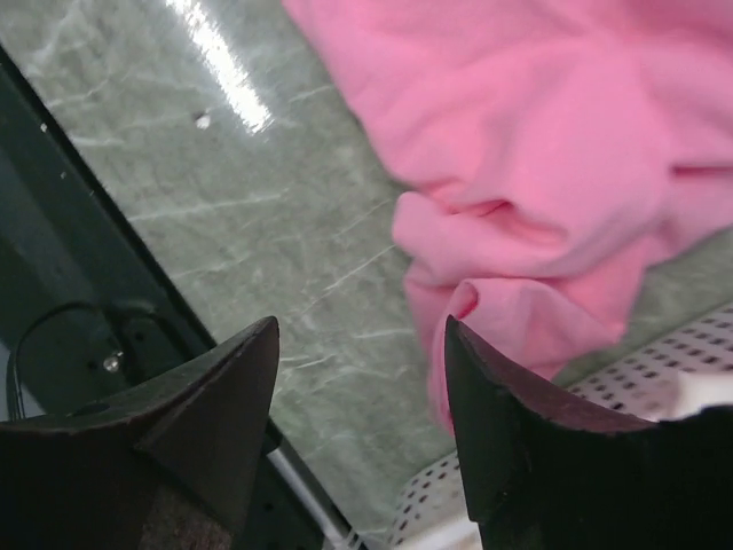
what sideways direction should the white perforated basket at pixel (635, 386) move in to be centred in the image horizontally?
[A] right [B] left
[B]

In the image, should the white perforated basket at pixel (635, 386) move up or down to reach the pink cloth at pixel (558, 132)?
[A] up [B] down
[A]

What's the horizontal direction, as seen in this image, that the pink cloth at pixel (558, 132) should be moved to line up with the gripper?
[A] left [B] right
[A]

